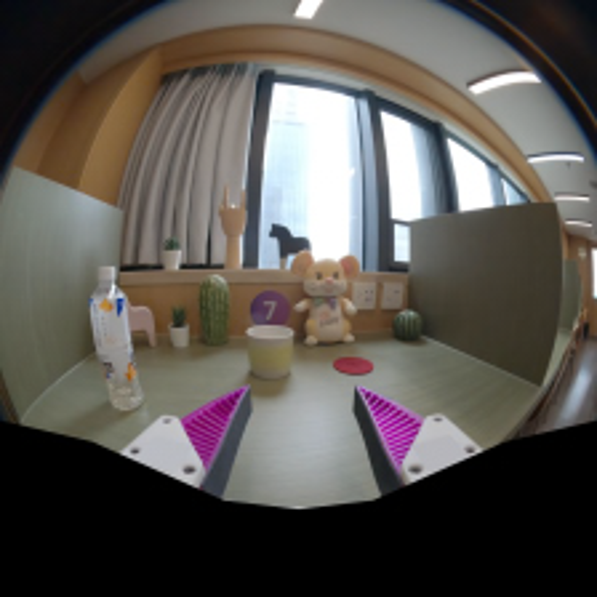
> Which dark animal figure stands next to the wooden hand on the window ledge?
A black horse figure stands next to the wooden hand.
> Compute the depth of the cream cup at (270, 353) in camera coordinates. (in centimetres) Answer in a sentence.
Seen from the camera, the cream cup at (270, 353) lies at a depth of 41.2 cm.
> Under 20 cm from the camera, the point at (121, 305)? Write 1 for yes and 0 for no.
0
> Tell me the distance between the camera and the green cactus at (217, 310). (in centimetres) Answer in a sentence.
The camera is separated from the green cactus at (217, 310) by 57.2 cm.
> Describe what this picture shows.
A gripper with two magenta-lined fingers reaches over a pale green desk holding a bottle, a cup, a plush mouse, cactus decorations and a red disc, with a curtain and windows behind.
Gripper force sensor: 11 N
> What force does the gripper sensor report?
The gripper force sensor reports 11 N.
